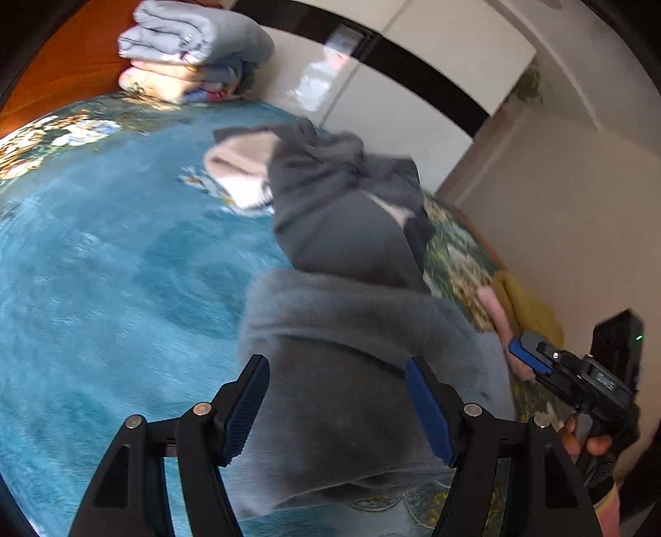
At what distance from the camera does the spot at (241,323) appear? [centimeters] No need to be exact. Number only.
22
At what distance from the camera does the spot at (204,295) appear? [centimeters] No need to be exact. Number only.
22
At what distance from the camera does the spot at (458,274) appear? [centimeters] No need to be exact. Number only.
61
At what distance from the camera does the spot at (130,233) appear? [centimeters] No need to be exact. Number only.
21
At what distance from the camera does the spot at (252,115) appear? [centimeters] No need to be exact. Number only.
84
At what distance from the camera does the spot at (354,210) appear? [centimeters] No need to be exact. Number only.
34
